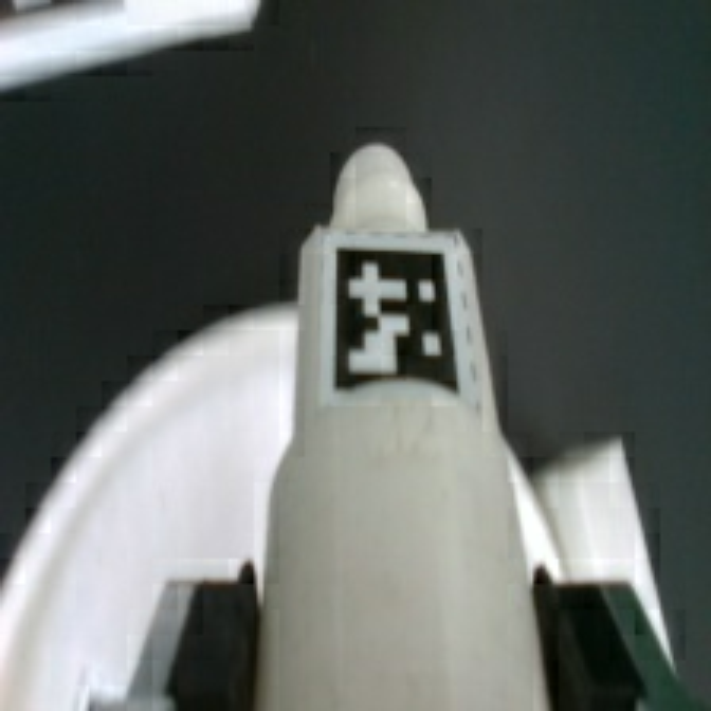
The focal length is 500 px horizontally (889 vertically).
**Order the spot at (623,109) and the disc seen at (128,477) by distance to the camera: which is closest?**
the disc seen at (128,477)

